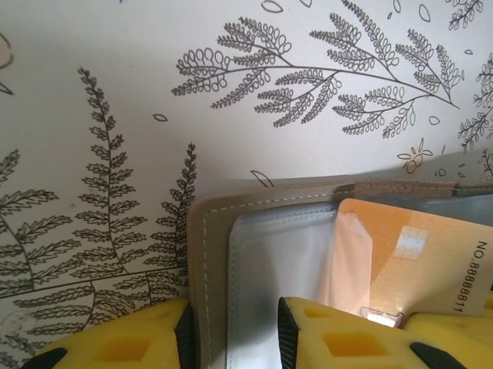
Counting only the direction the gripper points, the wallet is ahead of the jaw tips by 0.3 inches.
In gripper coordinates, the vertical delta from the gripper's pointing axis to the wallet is 0.7 inches up.
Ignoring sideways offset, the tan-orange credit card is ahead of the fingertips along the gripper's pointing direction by 0.5 inches.
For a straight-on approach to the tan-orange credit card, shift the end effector 2.4 inches right and 0.3 inches up.
